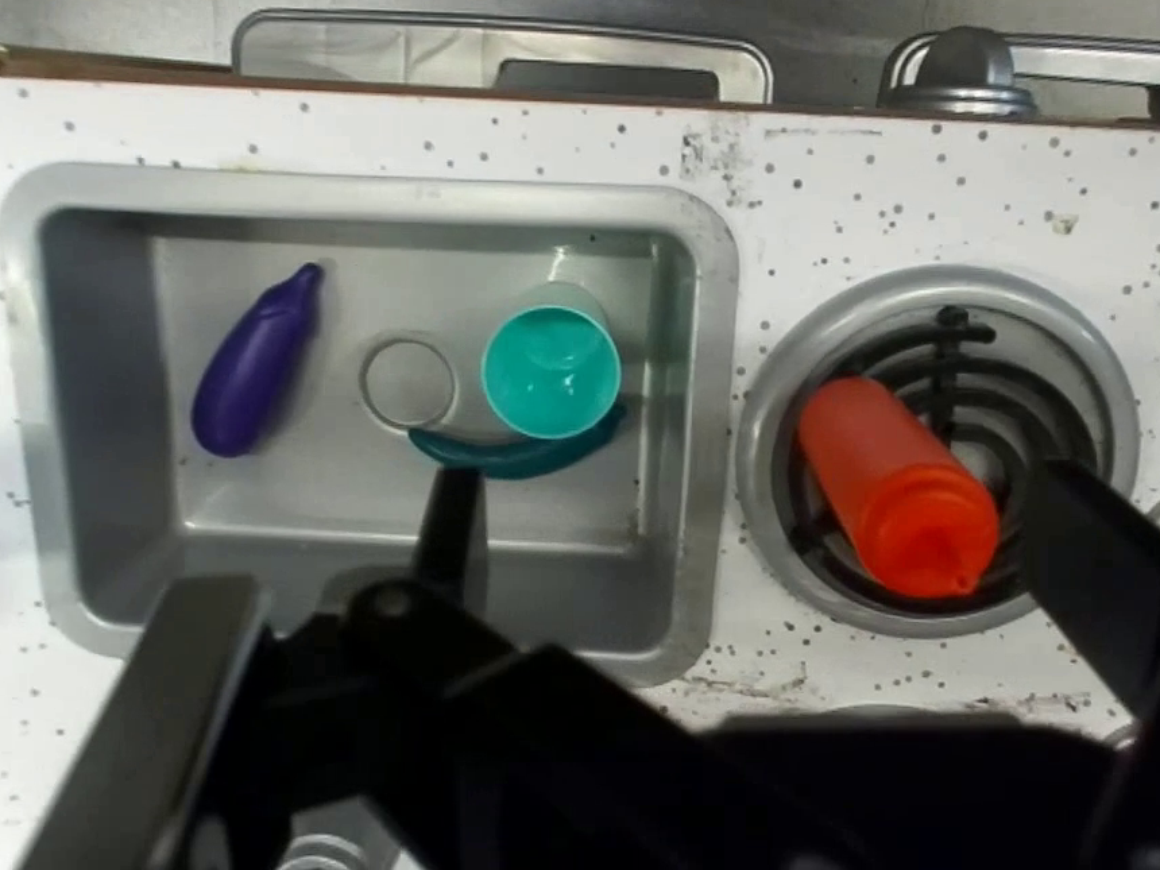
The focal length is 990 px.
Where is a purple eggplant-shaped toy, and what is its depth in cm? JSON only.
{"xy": [259, 359], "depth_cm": 40.4}
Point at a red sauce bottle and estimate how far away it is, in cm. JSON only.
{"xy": [892, 478], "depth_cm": 25.5}
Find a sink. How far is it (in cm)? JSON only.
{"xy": [712, 437], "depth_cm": 34.7}
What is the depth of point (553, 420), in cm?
35.5
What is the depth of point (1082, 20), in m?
0.834
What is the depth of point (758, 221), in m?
0.327
